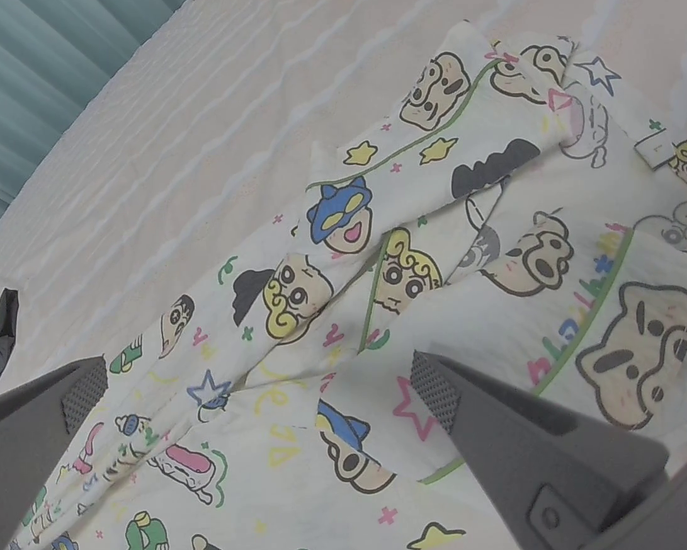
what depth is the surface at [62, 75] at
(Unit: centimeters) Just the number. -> 84.9
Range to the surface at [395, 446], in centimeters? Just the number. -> 13.1
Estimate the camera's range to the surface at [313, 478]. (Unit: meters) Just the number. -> 0.148
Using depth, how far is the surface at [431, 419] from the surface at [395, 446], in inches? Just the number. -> 0.8
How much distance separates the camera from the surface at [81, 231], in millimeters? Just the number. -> 378
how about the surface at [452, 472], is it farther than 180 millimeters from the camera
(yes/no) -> No
